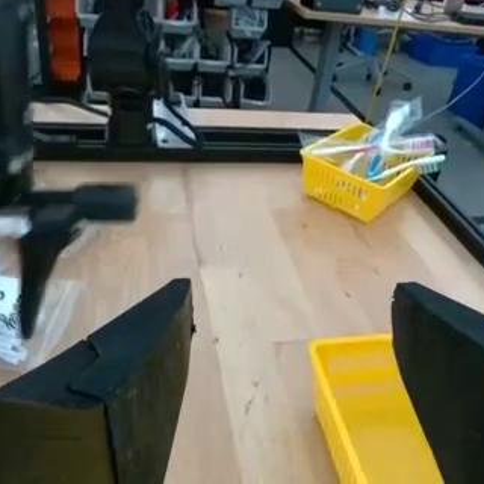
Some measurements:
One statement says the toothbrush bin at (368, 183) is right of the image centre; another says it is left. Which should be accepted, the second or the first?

The first

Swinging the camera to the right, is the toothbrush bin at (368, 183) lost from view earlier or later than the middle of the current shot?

Later

